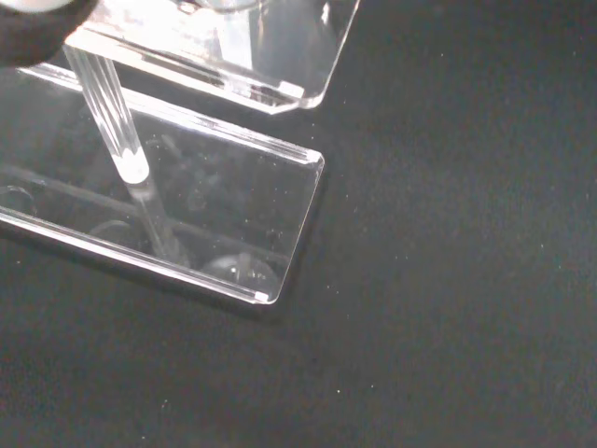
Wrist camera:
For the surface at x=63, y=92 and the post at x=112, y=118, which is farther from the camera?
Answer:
surface at x=63, y=92
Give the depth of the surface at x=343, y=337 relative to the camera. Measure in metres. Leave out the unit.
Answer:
0.301
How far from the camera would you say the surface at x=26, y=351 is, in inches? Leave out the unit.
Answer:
11.3
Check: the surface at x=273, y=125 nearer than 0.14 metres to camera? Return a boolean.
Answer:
False
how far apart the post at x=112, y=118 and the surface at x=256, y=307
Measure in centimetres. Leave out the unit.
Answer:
11.9
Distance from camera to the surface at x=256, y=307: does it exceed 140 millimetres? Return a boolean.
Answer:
True
